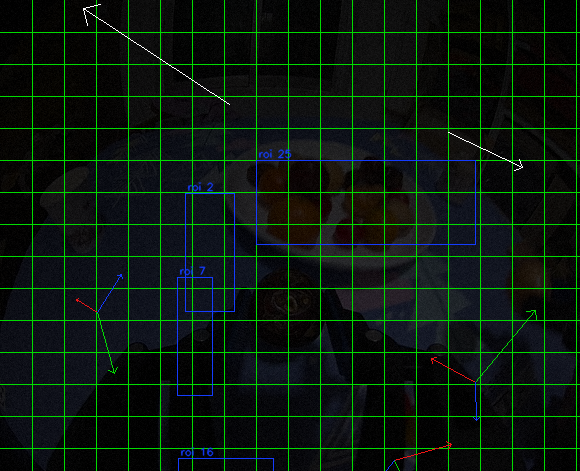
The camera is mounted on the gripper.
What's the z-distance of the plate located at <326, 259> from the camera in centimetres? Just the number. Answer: 16.1
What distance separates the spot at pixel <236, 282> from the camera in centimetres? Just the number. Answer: 18.6
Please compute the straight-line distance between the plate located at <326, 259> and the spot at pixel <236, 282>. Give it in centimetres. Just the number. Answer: 7.9
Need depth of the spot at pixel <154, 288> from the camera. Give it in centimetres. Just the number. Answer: 17.1
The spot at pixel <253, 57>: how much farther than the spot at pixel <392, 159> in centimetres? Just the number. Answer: 59.2
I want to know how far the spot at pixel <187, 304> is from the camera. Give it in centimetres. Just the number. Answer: 16.5
